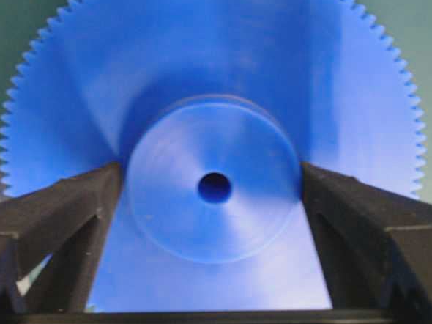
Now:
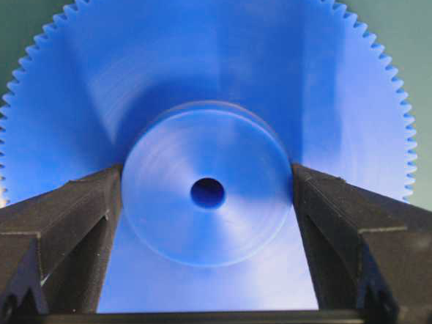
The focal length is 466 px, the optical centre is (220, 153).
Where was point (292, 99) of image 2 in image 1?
[298, 97]
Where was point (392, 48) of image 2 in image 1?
[402, 39]
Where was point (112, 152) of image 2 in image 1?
[113, 157]
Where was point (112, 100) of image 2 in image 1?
[111, 104]
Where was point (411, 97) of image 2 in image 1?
[421, 90]
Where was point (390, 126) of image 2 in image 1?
[401, 121]
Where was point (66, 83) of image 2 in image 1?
[63, 89]
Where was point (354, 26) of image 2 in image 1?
[362, 17]
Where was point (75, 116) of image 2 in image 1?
[74, 122]
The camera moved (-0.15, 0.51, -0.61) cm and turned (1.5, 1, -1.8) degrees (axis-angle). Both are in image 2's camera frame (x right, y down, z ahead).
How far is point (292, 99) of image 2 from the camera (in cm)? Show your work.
Same point in image 1: (298, 97)
Lens distortion: small
Corrected for the turn = (298, 97) rotated by (-1.5, -1, 1.8) degrees = (291, 112)
Parallax in y = 112 - 99 = 13 px
Pixels from centre = 112 - 153 = -41 px
Depth = (focal length * move down - pixels from centre * move ahead) / parallax = (466 * 0.51 - (-41) * (-0.61)) / 13 = (237.66 - 25.01) / 13 = 212.65 / 13 = 16.4 cm
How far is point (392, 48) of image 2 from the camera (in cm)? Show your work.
Same point in image 1: (402, 39)
Lens distortion: small
Corrected for the turn = (402, 39) rotated by (-1.5, -1, 1.8) degrees = (395, 58)
Parallax in y = 58 - 48 = 10 px
Pixels from centre = 58 - 153 = -95 px
Depth = (focal length * move down - pixels from centre * move ahead) / parallax = (466 * 0.51 - (-95) * (-0.61)) / 10 = (237.66 - 57.95) / 10 = 179.71 / 10 = 18.0 cm
